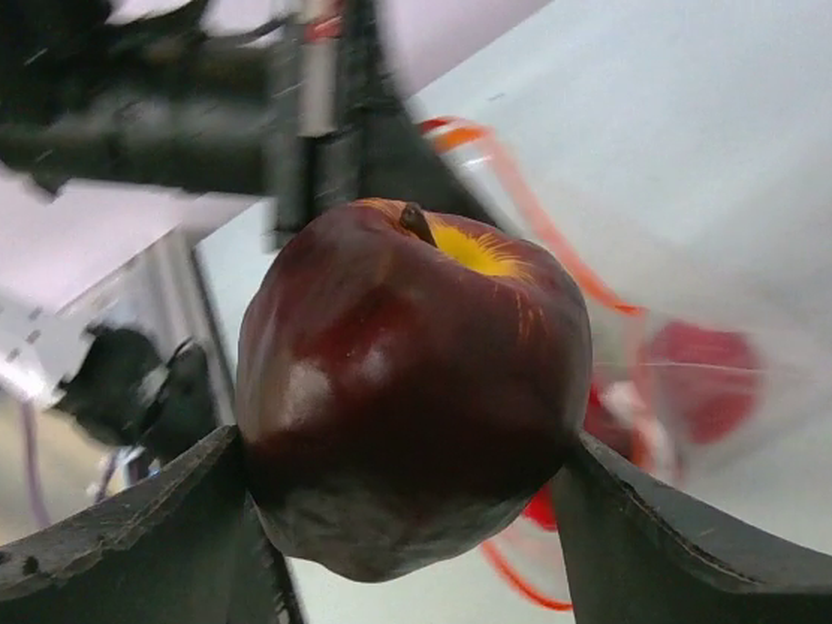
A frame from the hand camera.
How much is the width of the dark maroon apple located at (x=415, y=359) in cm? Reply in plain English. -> I'd say 6.5 cm.
